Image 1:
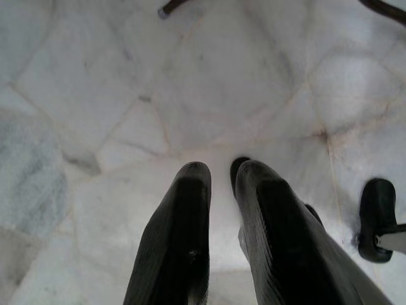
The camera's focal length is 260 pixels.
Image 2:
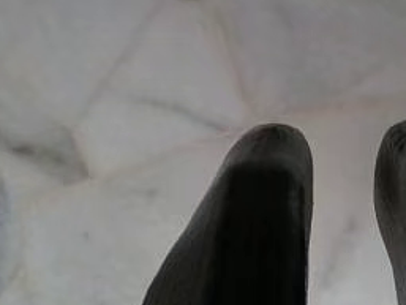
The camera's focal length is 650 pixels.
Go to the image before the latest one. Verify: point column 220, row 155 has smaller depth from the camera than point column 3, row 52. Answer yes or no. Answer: Yes
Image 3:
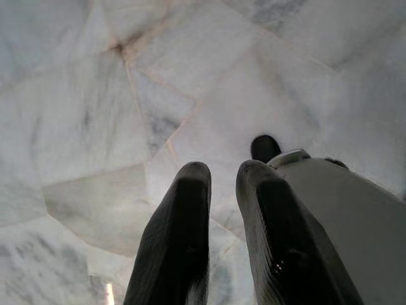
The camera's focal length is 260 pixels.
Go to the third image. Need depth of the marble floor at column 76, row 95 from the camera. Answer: It's 742 millimeters away.
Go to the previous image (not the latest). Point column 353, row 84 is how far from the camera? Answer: It's about 669 millimeters away.
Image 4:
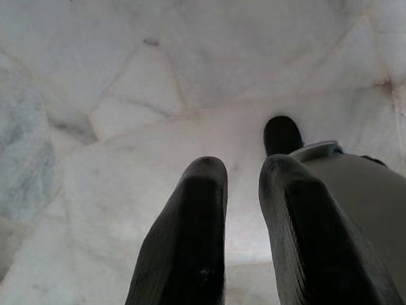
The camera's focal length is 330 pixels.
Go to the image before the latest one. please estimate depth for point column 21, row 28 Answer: It's roughly 806 millimeters from the lens.
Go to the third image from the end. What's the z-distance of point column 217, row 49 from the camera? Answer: Somewhere near 713 millimeters.
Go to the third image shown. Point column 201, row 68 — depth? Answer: Approximately 661 millimeters.
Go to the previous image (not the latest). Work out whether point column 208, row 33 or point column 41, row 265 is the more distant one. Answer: That would be point column 41, row 265.
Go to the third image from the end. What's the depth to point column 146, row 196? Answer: Its depth is about 753 millimeters.
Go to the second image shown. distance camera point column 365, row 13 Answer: Estimated at 660 millimeters.
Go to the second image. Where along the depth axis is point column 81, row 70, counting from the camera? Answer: The depth is 768 millimeters.
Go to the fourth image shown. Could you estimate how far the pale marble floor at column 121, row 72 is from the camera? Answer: 691 millimeters, roughly.
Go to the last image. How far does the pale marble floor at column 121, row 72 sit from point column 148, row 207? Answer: 292 millimeters or so.
